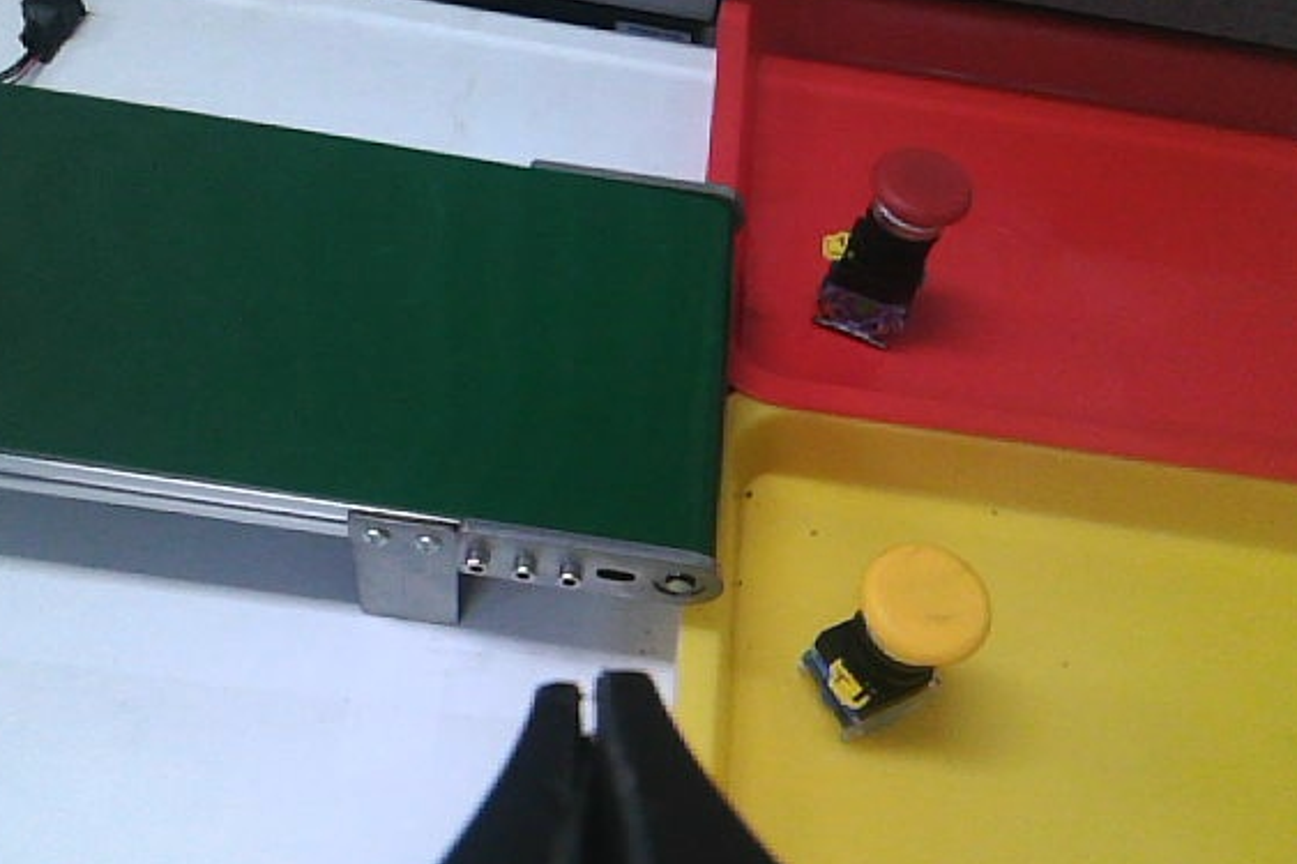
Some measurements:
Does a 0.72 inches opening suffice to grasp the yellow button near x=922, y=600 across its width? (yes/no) no
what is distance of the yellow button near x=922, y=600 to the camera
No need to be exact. 13 inches or so.
